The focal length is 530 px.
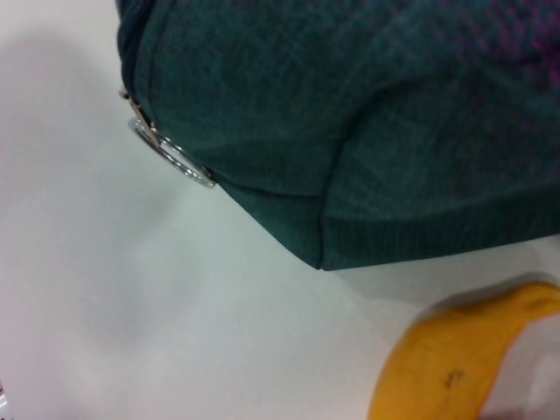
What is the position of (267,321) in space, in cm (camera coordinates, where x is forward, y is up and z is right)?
(23.3, -4.8, -0.8)

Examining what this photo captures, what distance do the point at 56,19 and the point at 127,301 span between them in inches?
6.04

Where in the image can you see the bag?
[350,115]

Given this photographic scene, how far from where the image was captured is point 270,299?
233mm

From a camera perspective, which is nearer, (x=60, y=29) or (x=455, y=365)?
(x=455, y=365)

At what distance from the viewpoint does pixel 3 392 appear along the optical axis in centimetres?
25.6

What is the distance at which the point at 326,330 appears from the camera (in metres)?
0.226

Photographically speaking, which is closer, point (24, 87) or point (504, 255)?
point (504, 255)

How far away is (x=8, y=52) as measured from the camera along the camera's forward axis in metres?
0.284

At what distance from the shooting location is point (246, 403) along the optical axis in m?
0.231

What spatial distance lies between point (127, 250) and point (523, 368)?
0.179m

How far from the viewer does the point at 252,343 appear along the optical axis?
0.234 meters

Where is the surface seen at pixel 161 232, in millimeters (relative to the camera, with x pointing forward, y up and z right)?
(250, -10, -59)

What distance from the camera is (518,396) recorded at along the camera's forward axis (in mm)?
207

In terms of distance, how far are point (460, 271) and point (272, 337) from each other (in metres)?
0.085

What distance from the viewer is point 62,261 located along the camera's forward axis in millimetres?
260

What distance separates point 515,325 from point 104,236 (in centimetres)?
18.6

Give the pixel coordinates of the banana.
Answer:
[446, 368]
